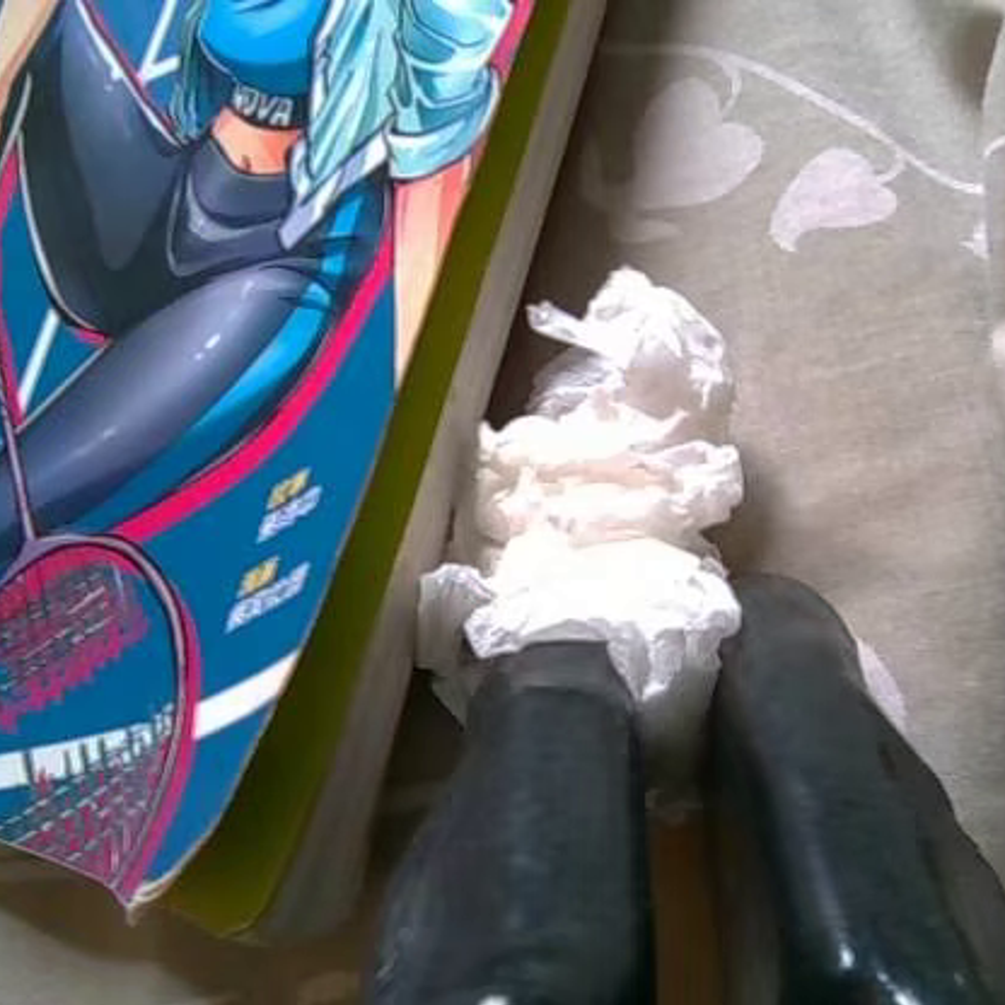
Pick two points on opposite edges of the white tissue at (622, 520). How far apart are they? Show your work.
True size ≈ 2.8 cm
Endpoints: (478, 466), (715, 556)
Apparent size = sqrt((715 - 478)^2 + (556 - 466)^2) = 254 px
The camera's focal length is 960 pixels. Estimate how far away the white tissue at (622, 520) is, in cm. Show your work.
Distance = focal length * true size / apparent size = 960 * 2.8 / 254 = 10.6 cm
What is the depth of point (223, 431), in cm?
11.2
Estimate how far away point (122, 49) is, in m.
0.138
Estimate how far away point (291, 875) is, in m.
0.093
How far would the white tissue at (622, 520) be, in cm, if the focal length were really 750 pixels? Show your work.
Distance = focal length * true size / apparent size = 750 * 2.8 / 254 = 8.3 cm
